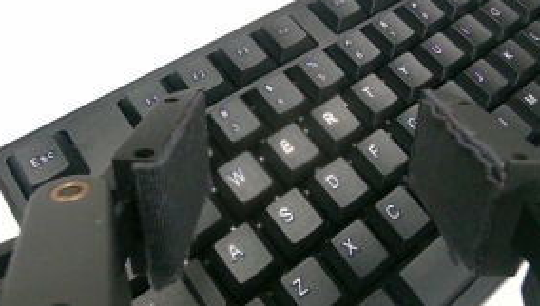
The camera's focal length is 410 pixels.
Input: What depth does the camera see the surface at column 462, row 293 at in cm? Round it. Leave out the unit.
Output: 12
Input: Give me the depth of the surface at column 413, row 46. Measure in cm. Round it. Leave out the unit.
Output: 17
Input: How far back from the lens is the surface at column 29, row 35 in cm? Round it. Leave out the unit.
Output: 18
Input: Can you tell how far the surface at column 502, row 227 is from the camera in cm? Round it. Leave out the unit.
Output: 7
Input: Determine whether the surface at column 516, row 192 or the surface at column 379, row 158 is closer to the camera.
Output: surface at column 516, row 192
Input: What's the camera's distance to the surface at column 423, row 268 in cm? Round it. Leave out the unit.
Output: 12
Input: How far apart are the surface at column 379, row 158 and the surface at column 423, row 268 in real space, point to point in cm? Round it. Leave out the unit.
Output: 4
